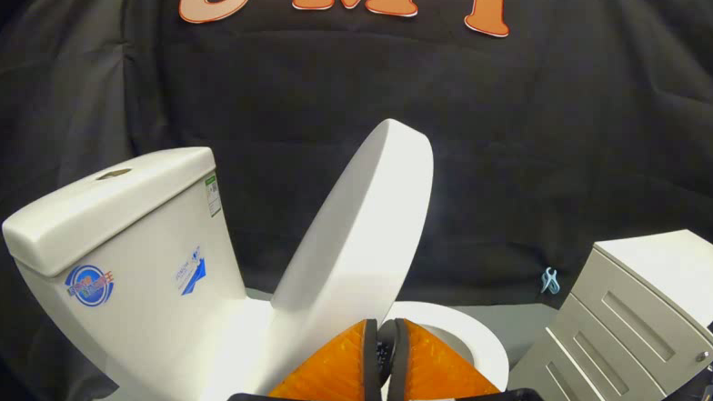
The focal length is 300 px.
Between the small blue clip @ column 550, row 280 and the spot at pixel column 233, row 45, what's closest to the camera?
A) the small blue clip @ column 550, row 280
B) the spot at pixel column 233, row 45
B) the spot at pixel column 233, row 45
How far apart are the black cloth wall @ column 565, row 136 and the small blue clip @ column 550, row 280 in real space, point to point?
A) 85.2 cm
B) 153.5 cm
A) 85.2 cm
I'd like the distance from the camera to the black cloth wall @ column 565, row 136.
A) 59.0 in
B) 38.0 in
B) 38.0 in
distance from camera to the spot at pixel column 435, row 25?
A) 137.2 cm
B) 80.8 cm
B) 80.8 cm
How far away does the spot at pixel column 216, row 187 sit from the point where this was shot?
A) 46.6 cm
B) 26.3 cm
A) 46.6 cm
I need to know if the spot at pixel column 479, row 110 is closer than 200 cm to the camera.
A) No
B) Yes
B) Yes
